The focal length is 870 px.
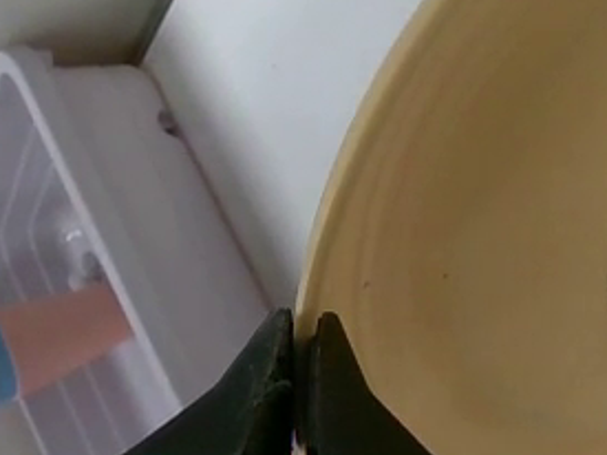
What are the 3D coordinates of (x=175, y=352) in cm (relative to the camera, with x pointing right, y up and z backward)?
(-8.2, -8.1, -56.7)

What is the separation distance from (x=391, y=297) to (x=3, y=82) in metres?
0.567

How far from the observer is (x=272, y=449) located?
3.60 inches

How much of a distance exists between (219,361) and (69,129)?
19.1cm

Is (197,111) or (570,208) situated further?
(197,111)

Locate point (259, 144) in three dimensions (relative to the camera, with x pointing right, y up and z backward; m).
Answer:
(-0.030, 0.057, -0.595)

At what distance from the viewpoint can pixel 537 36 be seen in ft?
0.442

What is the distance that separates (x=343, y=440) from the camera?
0.089m

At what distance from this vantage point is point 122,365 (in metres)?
0.923

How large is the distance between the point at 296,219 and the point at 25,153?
1.027 feet

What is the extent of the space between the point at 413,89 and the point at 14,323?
2.437 ft

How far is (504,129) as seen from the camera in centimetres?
14.4

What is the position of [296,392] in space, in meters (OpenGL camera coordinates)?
(-0.001, -0.021, -0.113)

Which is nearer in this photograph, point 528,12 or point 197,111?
point 528,12

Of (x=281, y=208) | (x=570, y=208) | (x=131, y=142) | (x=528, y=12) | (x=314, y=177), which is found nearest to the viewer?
(x=528, y=12)

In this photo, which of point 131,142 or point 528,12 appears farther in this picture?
point 131,142

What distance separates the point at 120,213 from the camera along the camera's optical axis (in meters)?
0.596

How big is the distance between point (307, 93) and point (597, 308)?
37.8 cm

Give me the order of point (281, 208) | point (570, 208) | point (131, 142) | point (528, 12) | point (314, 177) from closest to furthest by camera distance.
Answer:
1. point (528, 12)
2. point (570, 208)
3. point (314, 177)
4. point (281, 208)
5. point (131, 142)

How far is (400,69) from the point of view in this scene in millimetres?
117

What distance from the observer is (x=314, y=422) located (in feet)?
0.314

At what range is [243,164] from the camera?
62.0 cm
